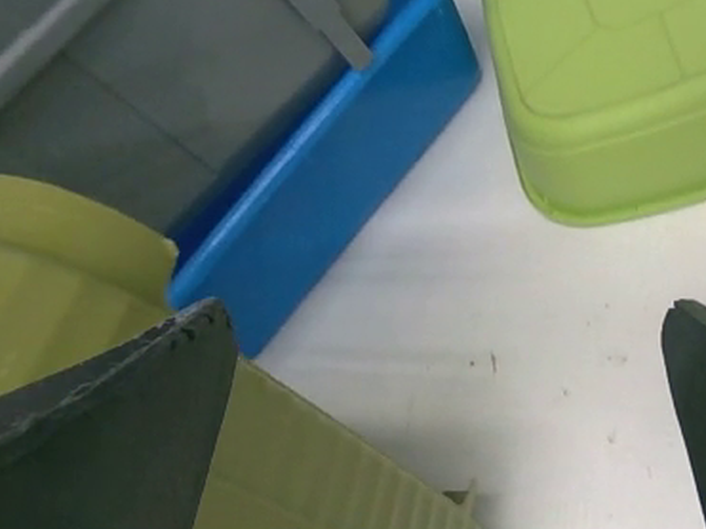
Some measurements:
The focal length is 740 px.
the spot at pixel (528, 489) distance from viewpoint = 450mm.
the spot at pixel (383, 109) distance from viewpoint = 560mm.
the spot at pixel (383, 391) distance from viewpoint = 545mm.
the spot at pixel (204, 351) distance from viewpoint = 137mm.
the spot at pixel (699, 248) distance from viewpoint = 450mm.
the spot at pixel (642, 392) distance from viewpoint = 433mm.
